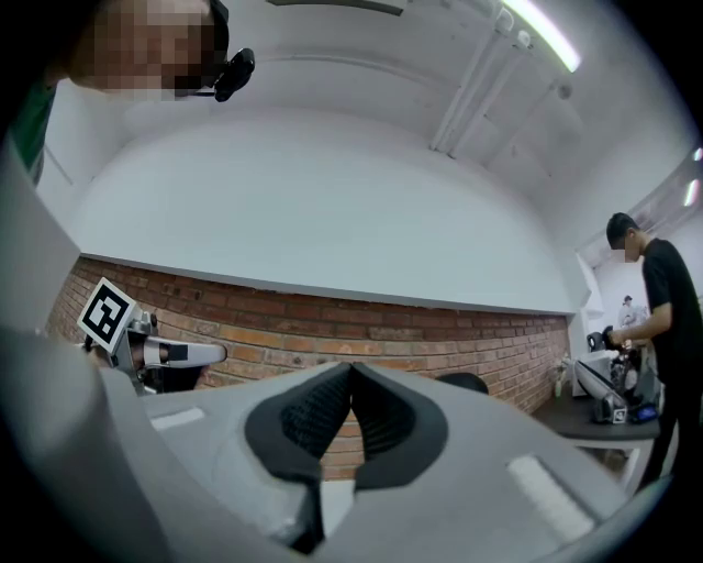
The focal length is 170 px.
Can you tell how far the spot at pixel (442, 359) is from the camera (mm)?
627 millimetres
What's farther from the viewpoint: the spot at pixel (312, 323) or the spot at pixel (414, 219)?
the spot at pixel (414, 219)
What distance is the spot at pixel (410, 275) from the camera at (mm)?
579 millimetres
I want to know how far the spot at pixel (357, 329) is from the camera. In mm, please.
610 millimetres
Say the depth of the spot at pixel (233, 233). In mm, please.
502 millimetres
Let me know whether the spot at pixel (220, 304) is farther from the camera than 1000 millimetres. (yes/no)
no
